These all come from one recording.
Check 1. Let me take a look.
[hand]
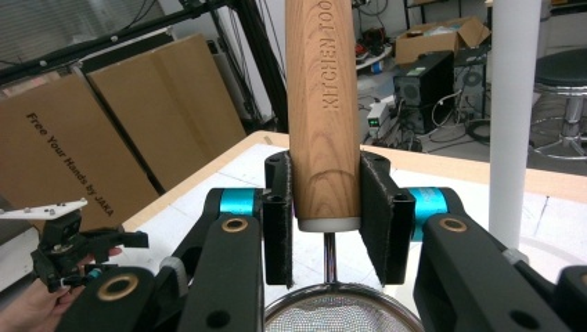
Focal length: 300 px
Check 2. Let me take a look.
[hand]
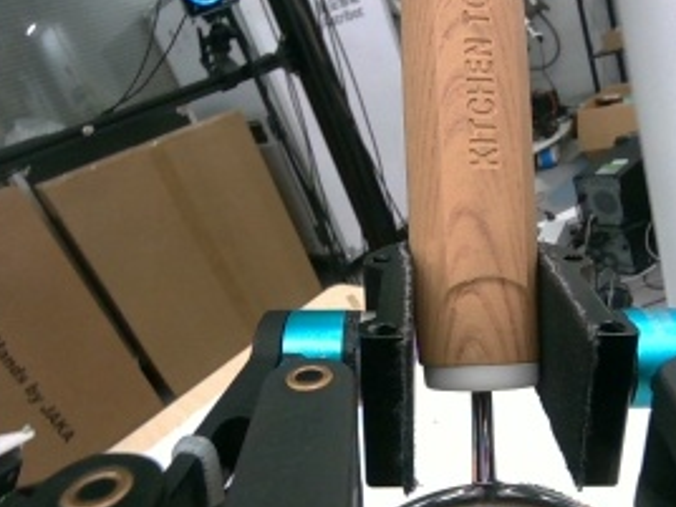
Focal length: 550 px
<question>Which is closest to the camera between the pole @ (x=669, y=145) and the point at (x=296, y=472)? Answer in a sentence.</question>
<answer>Of the pole @ (x=669, y=145) and the point at (x=296, y=472), the shallower in depth is the point at (x=296, y=472).</answer>
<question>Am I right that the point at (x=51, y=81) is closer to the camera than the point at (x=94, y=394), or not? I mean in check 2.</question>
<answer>nope</answer>
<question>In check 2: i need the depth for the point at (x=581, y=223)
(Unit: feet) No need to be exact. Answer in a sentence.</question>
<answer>The distance from the camera to the point at (x=581, y=223) is 6 feet.</answer>
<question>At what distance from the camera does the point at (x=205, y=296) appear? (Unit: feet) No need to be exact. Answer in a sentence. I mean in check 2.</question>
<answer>The point at (x=205, y=296) appears at a camera distance of 7 feet.</answer>
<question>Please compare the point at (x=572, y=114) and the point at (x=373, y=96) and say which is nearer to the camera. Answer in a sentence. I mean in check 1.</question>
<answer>Weighing the point at (x=572, y=114) against the point at (x=373, y=96) for camera distance, the nearer is the point at (x=572, y=114).</answer>
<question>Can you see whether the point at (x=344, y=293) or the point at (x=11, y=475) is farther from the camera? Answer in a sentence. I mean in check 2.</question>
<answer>Looking at the point at (x=344, y=293) and the point at (x=11, y=475), the one further back is the point at (x=344, y=293).</answer>
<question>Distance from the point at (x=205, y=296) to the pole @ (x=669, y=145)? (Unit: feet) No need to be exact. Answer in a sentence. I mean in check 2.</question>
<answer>The Euclidean distance from the pole @ (x=669, y=145) to the point at (x=205, y=296) measures 7 feet.</answer>
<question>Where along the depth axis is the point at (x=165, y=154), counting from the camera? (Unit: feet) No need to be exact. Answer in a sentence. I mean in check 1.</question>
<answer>From where the picture was taken, the point at (x=165, y=154) is about 7 feet away.</answer>
